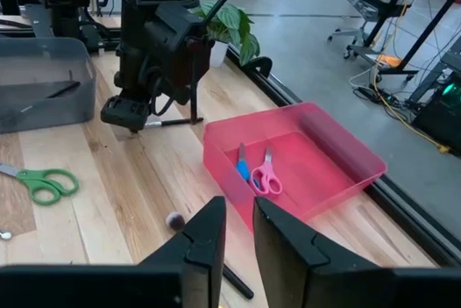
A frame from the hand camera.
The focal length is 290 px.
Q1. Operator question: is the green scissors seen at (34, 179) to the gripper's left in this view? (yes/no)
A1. Yes.

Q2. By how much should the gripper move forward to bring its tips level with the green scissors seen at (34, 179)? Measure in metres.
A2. That'd be 0.24 metres.

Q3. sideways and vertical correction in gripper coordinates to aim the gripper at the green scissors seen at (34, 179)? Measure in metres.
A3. Move the gripper 0.25 metres left and 0.10 metres down.

